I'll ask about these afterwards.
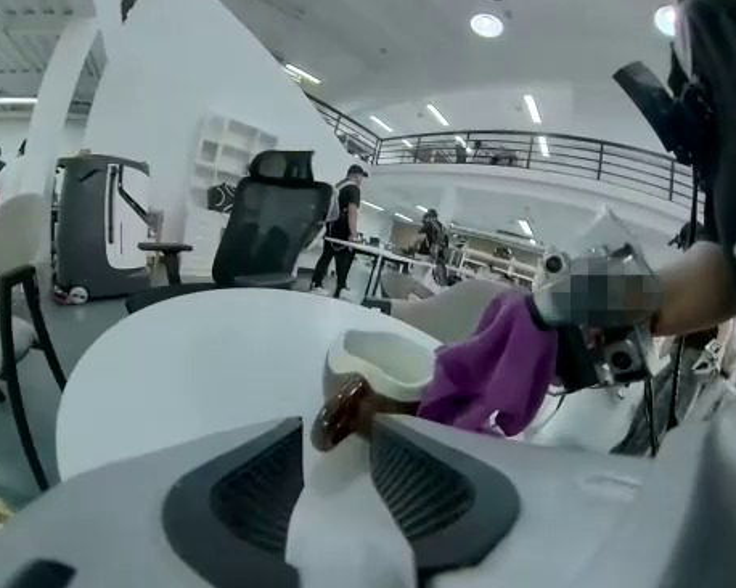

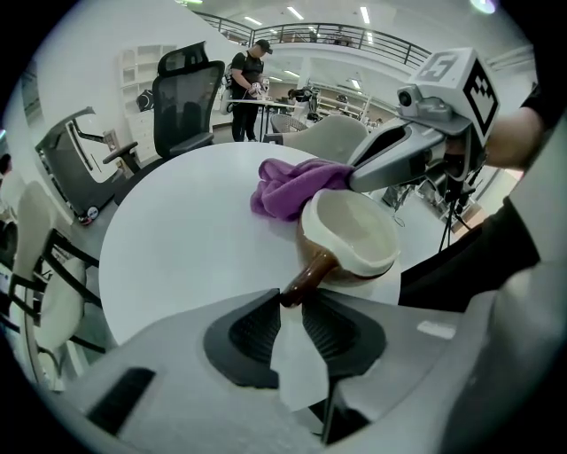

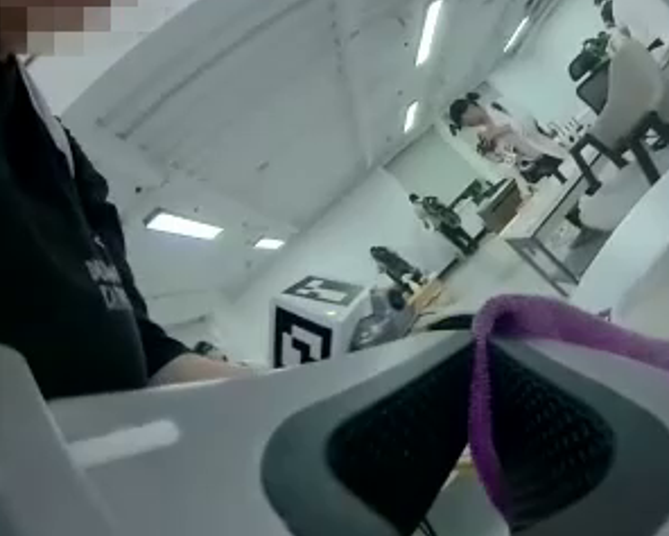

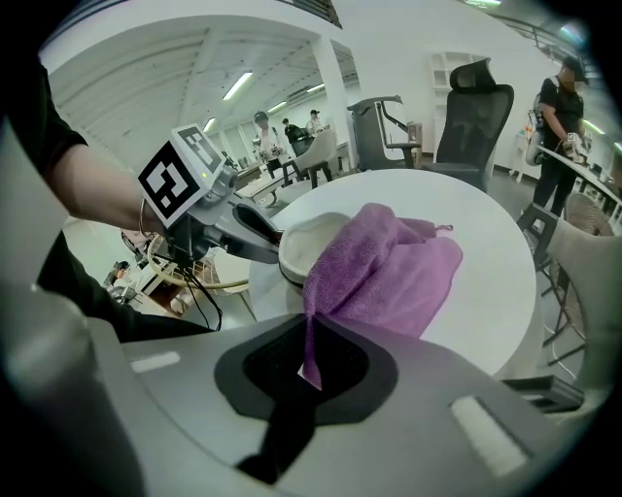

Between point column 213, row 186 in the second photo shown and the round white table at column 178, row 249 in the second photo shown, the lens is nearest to the round white table at column 178, row 249 in the second photo shown.
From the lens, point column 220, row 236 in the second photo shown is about 0.5 ft away.
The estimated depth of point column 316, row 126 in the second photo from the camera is 2.1 ft.
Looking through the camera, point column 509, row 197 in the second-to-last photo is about 10.9 ft away.
